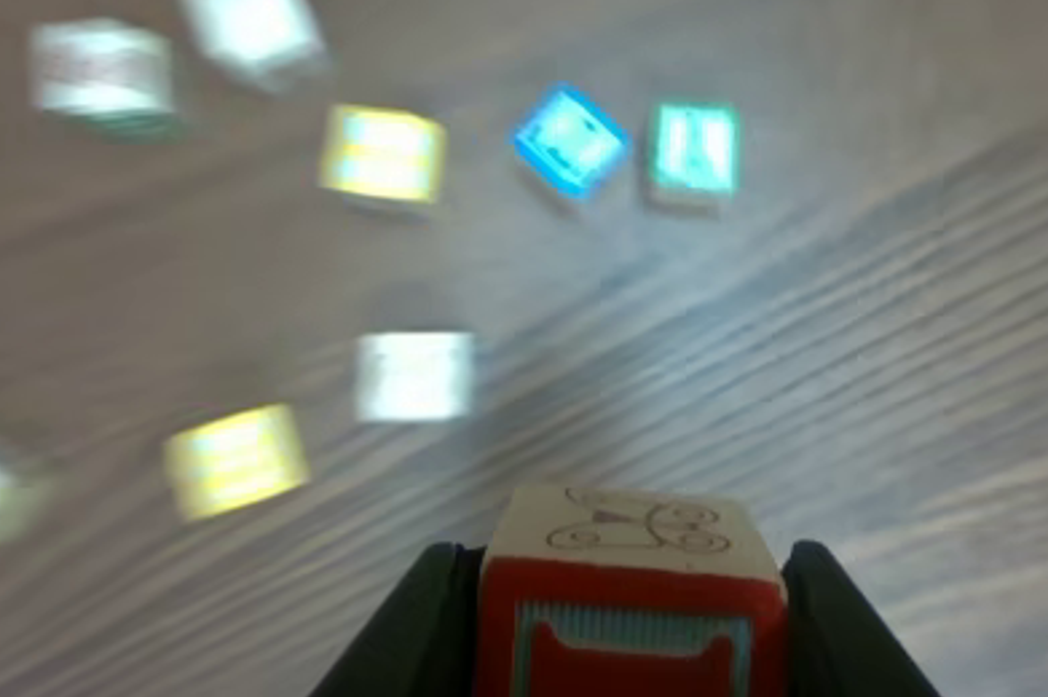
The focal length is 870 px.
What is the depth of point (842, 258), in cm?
34.5
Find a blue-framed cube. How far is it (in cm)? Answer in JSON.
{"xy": [574, 146], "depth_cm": 32.5}
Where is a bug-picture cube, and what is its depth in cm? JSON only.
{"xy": [633, 634], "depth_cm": 7.9}
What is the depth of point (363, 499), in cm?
33.2
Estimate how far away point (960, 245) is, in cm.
34.6
